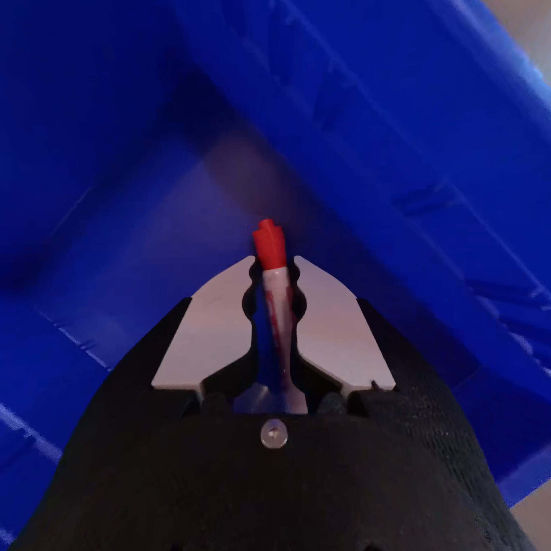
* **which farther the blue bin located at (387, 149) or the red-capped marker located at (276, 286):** the red-capped marker
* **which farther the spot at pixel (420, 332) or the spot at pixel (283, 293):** the spot at pixel (420, 332)
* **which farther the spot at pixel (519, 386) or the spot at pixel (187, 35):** the spot at pixel (519, 386)
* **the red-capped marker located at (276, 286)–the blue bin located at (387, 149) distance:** 8.0 centimetres
